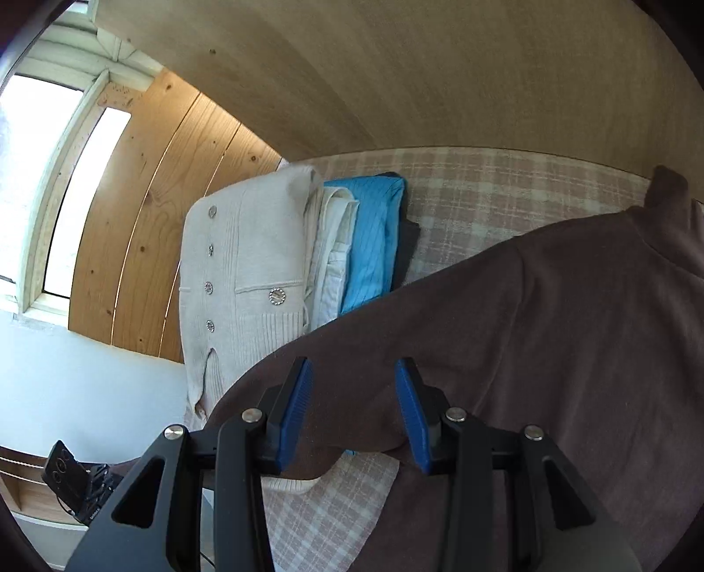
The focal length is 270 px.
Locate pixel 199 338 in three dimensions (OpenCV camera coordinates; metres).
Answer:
(-0.174, 0.051, 0.270)

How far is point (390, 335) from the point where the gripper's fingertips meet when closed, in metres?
0.062

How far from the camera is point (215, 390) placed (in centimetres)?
27.9

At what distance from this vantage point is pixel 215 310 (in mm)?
249

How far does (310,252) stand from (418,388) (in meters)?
0.170

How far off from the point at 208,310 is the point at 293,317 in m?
0.105

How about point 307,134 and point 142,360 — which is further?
point 142,360

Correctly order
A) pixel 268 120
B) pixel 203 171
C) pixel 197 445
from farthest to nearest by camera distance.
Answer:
1. pixel 203 171
2. pixel 268 120
3. pixel 197 445

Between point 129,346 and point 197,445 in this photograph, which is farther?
point 129,346

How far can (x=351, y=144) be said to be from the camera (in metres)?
0.288

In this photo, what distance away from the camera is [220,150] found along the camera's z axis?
0.357 meters

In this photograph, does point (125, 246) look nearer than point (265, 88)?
No

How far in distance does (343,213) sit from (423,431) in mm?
196

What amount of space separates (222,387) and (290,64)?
0.339 metres

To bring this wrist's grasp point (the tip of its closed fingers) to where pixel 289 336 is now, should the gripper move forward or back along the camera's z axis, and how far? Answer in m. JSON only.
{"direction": "forward", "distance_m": 0.093}

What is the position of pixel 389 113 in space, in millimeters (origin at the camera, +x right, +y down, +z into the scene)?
(34, -171, 215)

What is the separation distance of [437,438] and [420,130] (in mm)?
260

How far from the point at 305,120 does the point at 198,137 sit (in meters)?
0.209

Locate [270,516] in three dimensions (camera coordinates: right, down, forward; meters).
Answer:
(-0.132, 0.359, 0.310)

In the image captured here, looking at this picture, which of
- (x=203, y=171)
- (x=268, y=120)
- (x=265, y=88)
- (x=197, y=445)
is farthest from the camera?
(x=203, y=171)

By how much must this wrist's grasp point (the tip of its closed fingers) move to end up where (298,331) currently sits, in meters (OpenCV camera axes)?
(-0.047, -0.004, 0.096)

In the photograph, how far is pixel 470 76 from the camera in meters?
0.137

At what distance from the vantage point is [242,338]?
0.773 ft

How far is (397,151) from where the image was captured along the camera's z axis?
284 mm

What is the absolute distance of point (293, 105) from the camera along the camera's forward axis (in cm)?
23.9

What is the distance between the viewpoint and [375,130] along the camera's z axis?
0.250 m

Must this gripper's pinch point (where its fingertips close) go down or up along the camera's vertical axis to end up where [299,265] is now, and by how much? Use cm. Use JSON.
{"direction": "up", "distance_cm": 6.0}
